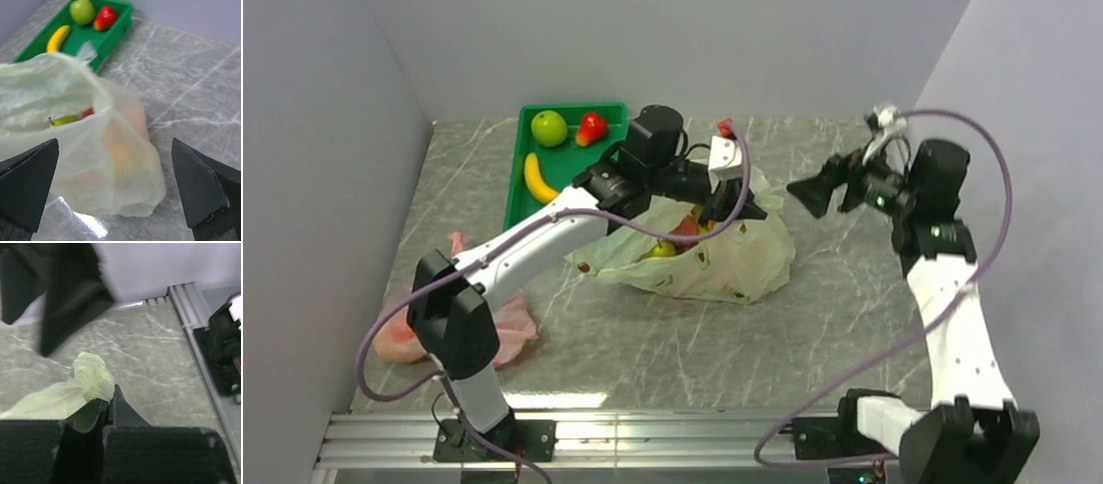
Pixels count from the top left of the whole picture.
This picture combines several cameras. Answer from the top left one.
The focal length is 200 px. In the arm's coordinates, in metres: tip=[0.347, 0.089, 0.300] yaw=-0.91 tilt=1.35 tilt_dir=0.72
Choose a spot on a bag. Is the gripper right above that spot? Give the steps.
Bag: pixel (107, 166)
Where the gripper would land: (150, 183)
Error right in the image ≈ -0.044 m
Error up in the image ≈ 0.012 m
Image right, in the arm's axes = (cos(yaw), sin(yaw)) = (cos(-0.91), sin(-0.91)) = (0.614, -0.790)
Image up, in the arm's axes = (-sin(yaw), cos(yaw)) = (0.790, 0.614)
Move = error right · image right + error up · image up = -0.044 · (0.614, -0.790) + 0.012 · (0.790, 0.614) = (-0.018, 0.042) m
Goal = tip + move = (0.347, 0.089) + (-0.018, 0.042) = (0.329, 0.131) m
Distance to move = √((-0.018)² + 0.042²) = 0.046 m
Lined up (within 0.02 m)? 0.046 ≥ 0.02, so no
